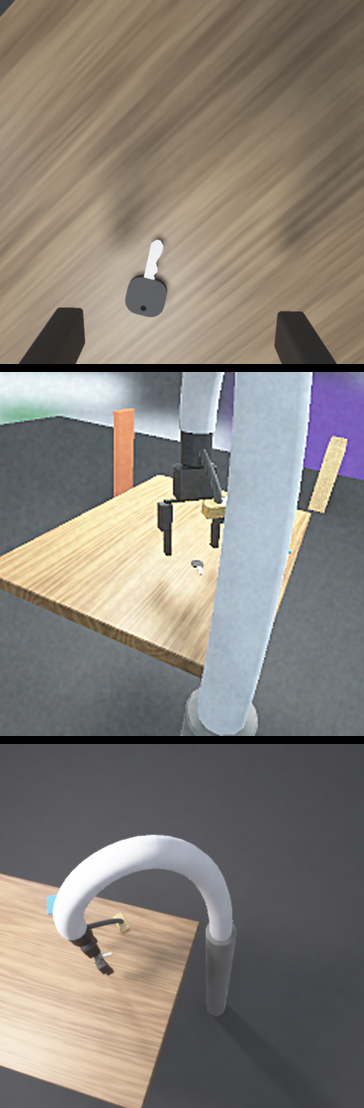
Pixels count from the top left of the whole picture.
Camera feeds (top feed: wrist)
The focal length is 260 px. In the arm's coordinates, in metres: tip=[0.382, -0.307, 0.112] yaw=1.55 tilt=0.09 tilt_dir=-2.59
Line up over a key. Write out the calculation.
Key: pixel (147, 287)
Spot straight below the gripper: (184, 279)
Error right in the picture: about -0.023 m
Error up in the picture: about -0.004 m
Picture right, in the arm's axes = (cos(yaw), sin(yaw)) = (cos(1.55), sin(1.55)) = (0.021, 1.000)
Picture up, in the arm's axes = (-sin(yaw), cos(yaw)) = (-1.000, 0.021)
Move = error right * picture right + error up * picture up = -0.023 * (0.021, 1.000) + (-0.004) * (-1.000, 0.021) = (0.004, -0.023) m
Target = tip + move = (0.382, -0.307) + (0.004, -0.023) = (0.386, -0.330) m
Length of the move = sqrt(0.004^2 + (-0.023)^2) = 0.023 m
Lined up before the move (within 0.02 m)? 0.023 >= 0.02, so no
